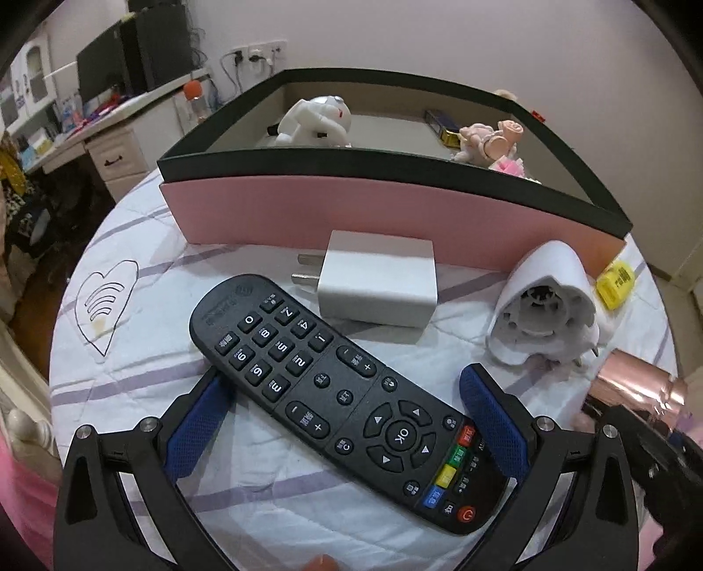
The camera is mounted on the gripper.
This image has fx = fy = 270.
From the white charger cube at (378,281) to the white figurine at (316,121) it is 0.117 m.
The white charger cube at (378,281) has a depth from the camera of 0.109 m.
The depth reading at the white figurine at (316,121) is 0.149 m.
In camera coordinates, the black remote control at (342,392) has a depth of 0.090 m.
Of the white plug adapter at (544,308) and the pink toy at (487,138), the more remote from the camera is the pink toy.
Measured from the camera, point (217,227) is 0.135 m away.
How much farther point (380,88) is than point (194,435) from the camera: 0.172 m.
